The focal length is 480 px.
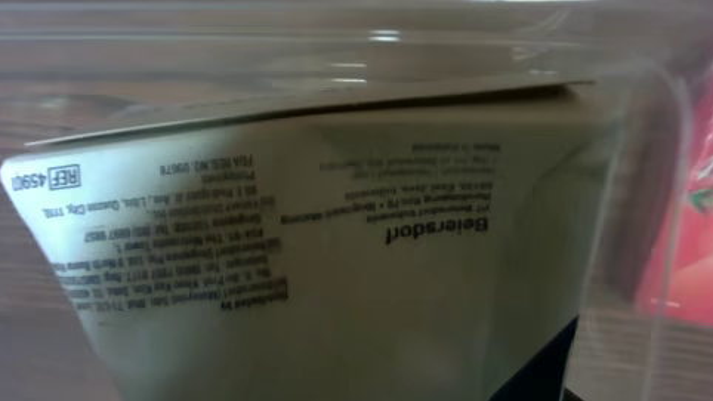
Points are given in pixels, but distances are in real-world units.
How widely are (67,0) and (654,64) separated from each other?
0.229m

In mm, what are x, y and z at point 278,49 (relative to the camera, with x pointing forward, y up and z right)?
(188, 58, -30)

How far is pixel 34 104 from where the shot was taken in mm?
212

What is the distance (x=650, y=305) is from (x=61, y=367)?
267mm

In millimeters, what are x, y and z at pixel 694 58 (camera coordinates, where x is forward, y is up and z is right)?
(163, 49, 116)

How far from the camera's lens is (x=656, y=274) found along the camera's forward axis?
0.176m

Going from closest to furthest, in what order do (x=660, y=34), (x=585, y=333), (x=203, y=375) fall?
(x=203, y=375), (x=660, y=34), (x=585, y=333)

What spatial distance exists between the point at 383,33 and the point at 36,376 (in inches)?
9.24

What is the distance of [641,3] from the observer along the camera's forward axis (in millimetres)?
164

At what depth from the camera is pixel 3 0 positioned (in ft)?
0.678

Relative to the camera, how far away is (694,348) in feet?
0.584

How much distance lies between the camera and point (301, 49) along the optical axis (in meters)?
0.187

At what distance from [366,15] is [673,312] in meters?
0.161

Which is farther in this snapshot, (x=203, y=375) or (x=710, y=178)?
(x=710, y=178)

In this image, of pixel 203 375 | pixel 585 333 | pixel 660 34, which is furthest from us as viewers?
pixel 585 333

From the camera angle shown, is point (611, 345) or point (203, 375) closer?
point (203, 375)

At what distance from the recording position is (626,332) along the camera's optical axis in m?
0.182

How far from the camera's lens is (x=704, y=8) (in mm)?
160

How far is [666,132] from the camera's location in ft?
0.550

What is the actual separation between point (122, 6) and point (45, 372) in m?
0.179

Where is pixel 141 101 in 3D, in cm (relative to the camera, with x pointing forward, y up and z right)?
(20.2, 4.1, -9.0)

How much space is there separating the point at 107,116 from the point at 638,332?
0.233m

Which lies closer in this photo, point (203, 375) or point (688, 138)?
point (203, 375)
